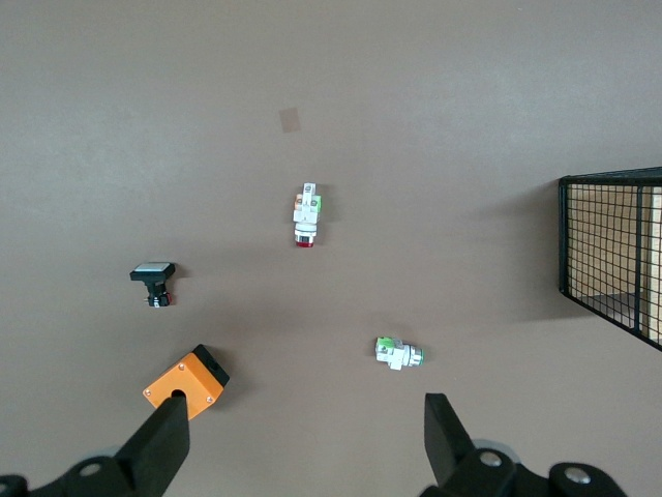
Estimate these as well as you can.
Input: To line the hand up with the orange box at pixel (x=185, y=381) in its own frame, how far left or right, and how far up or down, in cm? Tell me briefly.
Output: Shift 18.8 cm left and 14.1 cm down.
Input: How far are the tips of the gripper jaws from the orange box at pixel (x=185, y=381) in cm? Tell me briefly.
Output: The orange box sits 42.7 cm from the gripper's fingertips.
